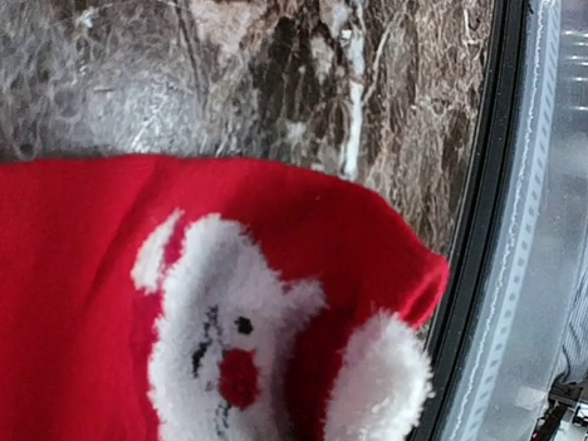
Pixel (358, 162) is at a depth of 0.114 meters.
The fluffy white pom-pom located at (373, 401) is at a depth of 0.064 meters.
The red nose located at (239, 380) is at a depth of 0.076 meters.
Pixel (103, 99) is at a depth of 0.064 meters.
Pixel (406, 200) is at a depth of 0.135 meters.
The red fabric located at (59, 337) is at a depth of 0.052 meters.
